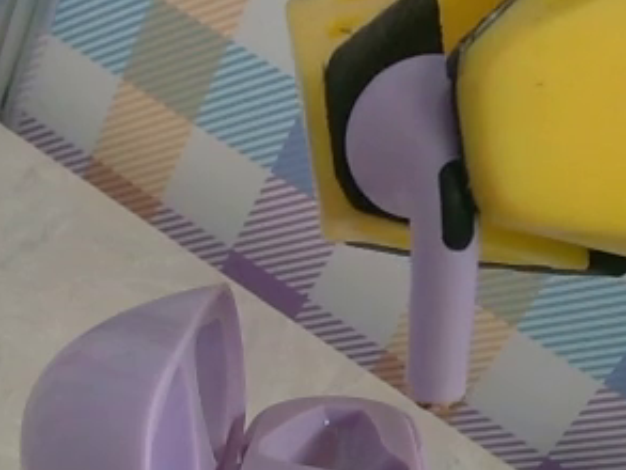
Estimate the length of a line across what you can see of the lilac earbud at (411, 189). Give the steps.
Real span ~ 3.2 cm
Edges: (388, 66), (452, 402)
Apparent span = sqrt((452 - 388)**2 + (402 - 66)**2) = 342 px
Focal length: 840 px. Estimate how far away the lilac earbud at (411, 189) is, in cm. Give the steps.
Distance = focal length * real span / apparent span = 840 * 3.2 / 342 = 7.9 cm
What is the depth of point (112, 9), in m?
0.795
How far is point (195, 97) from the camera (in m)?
0.790
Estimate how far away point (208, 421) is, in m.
0.086
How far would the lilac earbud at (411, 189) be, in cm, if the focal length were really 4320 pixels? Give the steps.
Distance = focal length * real span / apparent span = 4320 * 3.2 / 342 = 40.4 cm
